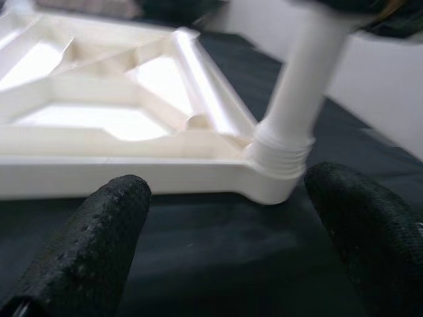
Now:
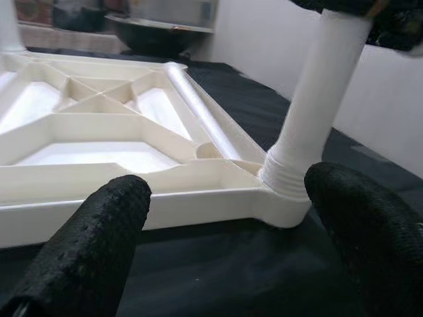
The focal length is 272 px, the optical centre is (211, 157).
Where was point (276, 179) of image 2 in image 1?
[264, 155]
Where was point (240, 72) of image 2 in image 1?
[252, 46]
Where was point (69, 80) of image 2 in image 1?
[73, 42]
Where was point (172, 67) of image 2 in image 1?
[182, 35]
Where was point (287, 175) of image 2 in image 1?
[275, 151]
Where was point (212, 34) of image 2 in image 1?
[229, 4]
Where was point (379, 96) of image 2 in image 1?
[395, 76]
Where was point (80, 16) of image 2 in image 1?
out of view
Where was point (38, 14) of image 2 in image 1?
out of view
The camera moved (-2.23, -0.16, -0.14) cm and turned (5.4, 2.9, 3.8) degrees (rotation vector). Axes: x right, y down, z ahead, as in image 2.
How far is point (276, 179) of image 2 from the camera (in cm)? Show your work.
Same point in image 1: (264, 155)
Lens distortion: small
With the camera's turn undone = (264, 155) rotated by (-5.4, -2.9, -3.8) degrees = (251, 178)
Parallax in x = 251 - 276 = -25 px
Pixels from centre = 251 - 211 = 40 px
Depth = (focal length * move right - pixels from centre * move ahead) / parallax = (272 * (-2.23) - 40 * (-0.14)) / (-25) = (-606.56 - (-5.6)) / (-25) = -600.96 / (-25) = 24.0 cm
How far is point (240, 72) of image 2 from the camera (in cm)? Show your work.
Same point in image 1: (252, 46)
Lens distortion: small
With the camera's turn undone = (252, 46) rotated by (-5.4, -2.9, -3.8) degrees = (231, 73)
Parallax in x = 231 - 240 = -9 px, too small to triangulate
Estimated depth: about 87.5 cm
